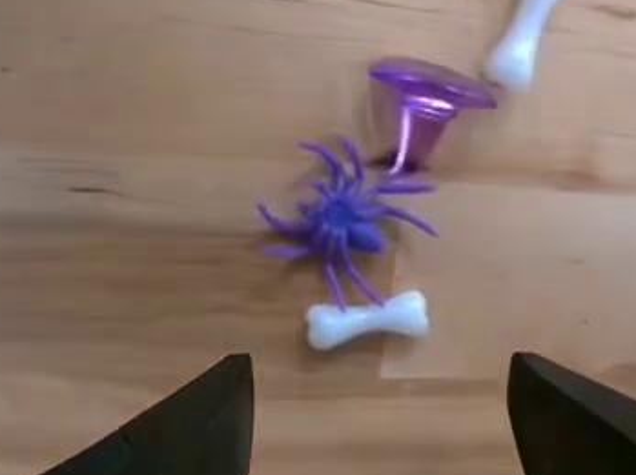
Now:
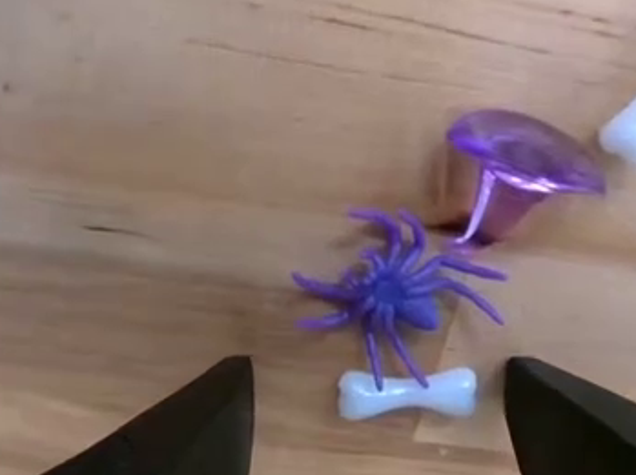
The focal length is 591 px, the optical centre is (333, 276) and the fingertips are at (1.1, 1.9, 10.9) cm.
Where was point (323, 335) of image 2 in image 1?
[289, 276]
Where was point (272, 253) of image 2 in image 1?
[237, 197]
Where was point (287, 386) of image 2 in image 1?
[261, 332]
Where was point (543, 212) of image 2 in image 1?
[453, 141]
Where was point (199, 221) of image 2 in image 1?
[172, 174]
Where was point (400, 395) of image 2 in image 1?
[362, 319]
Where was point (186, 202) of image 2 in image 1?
[160, 158]
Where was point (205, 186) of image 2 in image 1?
[175, 141]
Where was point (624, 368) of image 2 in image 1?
[545, 279]
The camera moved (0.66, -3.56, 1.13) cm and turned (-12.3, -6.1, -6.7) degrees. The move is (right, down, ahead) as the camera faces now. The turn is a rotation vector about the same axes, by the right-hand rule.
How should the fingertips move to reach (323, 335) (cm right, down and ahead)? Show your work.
Same point in image 1: (289, 276)
Lens distortion: small
With the camera's turn undone = (289, 276) rotated by (12.3, 6.1, 6.7) degrees = (360, 146)
Disparity in y = 146 − 335 = -189 px
Pixels from centre = 146 − 276 = -130 px
Depth = (focal length × move down − pixels from centre × move ahead) / disparity = (591 × (-3.56) − (-130) × 1.13) / (-189) = (-2103.96 − (-146.9)) / (-189) = -1957.06 / (-189) = 10.4 cm
Right of the camera = (x − centre x) × depth / focal length = (323 − 333) × 10.4 / 591 = -0.2 cm
Down from the camera = (y − centre y) × depth / focal length = (335 − 276) × 10.4 / 591 = 1.0 cm
Offset = (right, down, depth) − fingertips = (-0.2, 1.0, 10.4) − (1.1, 1.9, 10.9) = (-1.3, -0.9, -0.5) cm
If I closed now, would that point be between the fingertips? yes
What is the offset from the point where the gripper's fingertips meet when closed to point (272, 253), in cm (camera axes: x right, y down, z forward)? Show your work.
Same point in image 1: (237, 197)
Lens distortion: small
With the camera's turn undone = (237, 197) rotated by (12.3, 6.1, 6.7) degrees = (315, 56)
Disparity in y = 56 − 253 = -197 px
Pixels from centre = 56 − 276 = -220 px
Depth = (focal length × move down − pixels from centre × move ahead) / disparity = (591 × (-3.56) − (-220) × 1.13) / (-197) = (-2103.96 − (-248.6)) / (-197) = -1855.36 / (-197) = 9.4 cm
Right of the camera = (x − centre x) × depth / focal length = (272 − 333) × 9.4 / 591 = -1.0 cm
Down from the camera = (y − centre y) × depth / focal length = (253 − 276) × 9.4 / 591 = -0.4 cm
Offset = (right, down, depth) − fingertips = (-1.0, -0.4, 9.4) − (1.1, 1.9, 10.9) = (-2.1, -2.3, -1.5) cm
If I closed now, would that point be between the fingertips? no
